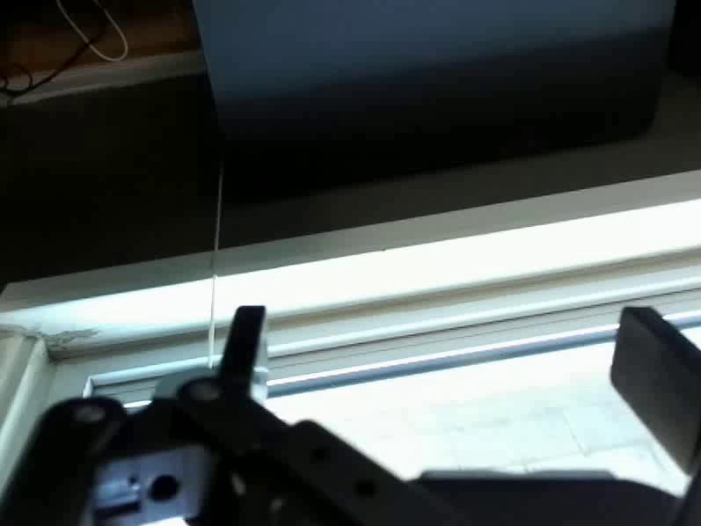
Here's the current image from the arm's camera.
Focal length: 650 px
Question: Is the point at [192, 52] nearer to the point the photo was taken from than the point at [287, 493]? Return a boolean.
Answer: False

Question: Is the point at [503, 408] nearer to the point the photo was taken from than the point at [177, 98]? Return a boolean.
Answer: True

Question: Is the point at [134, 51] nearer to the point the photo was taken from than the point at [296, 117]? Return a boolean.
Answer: False

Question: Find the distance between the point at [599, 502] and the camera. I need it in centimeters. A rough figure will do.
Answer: 9 cm.

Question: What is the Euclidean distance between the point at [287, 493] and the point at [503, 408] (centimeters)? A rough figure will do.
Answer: 45 cm.

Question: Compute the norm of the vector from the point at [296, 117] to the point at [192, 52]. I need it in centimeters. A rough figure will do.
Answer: 70 cm.

